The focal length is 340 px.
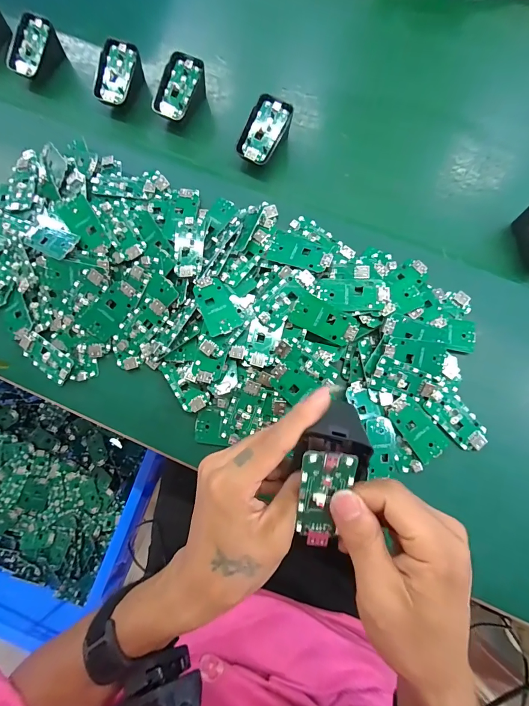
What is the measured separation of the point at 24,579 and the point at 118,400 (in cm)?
53.8

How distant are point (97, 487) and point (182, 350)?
47.0 cm

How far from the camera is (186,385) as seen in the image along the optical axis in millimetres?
341

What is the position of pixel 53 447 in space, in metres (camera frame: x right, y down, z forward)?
(-0.419, 0.187, 0.681)

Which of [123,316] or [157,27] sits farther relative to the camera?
[157,27]

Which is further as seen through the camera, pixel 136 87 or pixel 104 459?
pixel 104 459

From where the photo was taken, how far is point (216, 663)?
322 mm

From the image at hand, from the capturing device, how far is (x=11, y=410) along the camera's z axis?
0.688 m

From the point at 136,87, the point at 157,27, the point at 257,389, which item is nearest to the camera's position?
the point at 257,389

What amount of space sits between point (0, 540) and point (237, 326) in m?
0.669

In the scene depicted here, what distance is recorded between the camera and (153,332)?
34.7 cm

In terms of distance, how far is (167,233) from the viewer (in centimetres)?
35.6

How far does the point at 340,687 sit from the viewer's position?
33.4cm

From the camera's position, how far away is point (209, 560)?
0.202 m

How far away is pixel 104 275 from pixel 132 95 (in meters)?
0.259

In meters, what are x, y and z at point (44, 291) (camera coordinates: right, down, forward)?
(-0.229, -0.064, 0.357)

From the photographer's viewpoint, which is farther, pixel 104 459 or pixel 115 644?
pixel 104 459

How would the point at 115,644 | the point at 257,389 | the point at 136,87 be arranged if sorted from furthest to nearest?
the point at 136,87 → the point at 257,389 → the point at 115,644

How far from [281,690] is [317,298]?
0.366 metres

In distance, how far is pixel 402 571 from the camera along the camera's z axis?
0.638 feet

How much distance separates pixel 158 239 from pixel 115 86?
22.3 centimetres

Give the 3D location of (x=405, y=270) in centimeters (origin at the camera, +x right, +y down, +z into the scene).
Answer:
(14.2, -8.2, 34.4)

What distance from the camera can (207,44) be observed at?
68.3 cm
